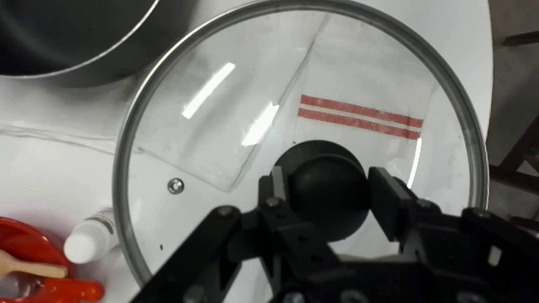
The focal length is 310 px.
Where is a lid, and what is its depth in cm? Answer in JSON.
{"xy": [296, 72], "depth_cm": 33.5}
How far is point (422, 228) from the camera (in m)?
0.105
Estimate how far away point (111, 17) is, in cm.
32.4
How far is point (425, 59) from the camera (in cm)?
22.3
